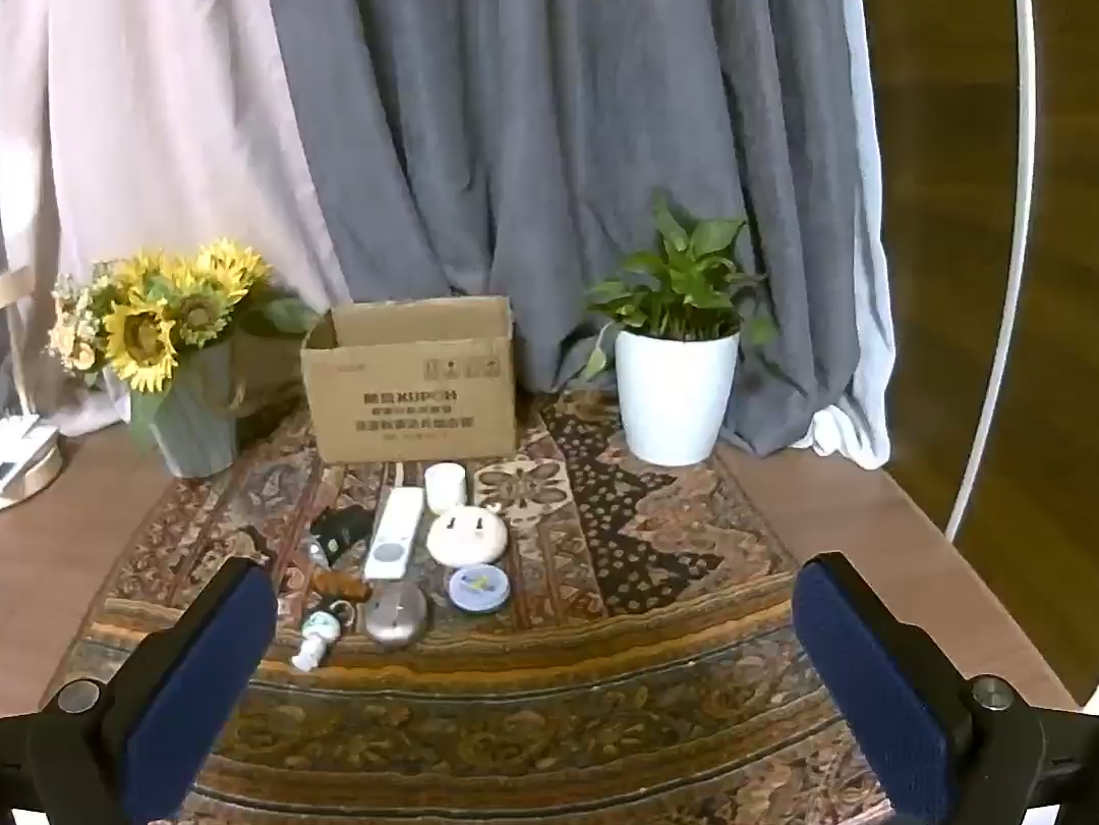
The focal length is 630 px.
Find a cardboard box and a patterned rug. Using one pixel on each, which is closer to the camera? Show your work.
Cardboard box: pixel (400, 379), depth ~ 66.4 cm
Patterned rug: pixel (626, 741), depth ~ 35.9 cm
Comparison: 35.9 < 66.4
Answer: patterned rug
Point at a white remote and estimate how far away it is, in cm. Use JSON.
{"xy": [395, 531], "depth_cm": 57.4}
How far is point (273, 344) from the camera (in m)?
0.797
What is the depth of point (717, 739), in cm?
35.2
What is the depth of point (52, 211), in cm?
69.5
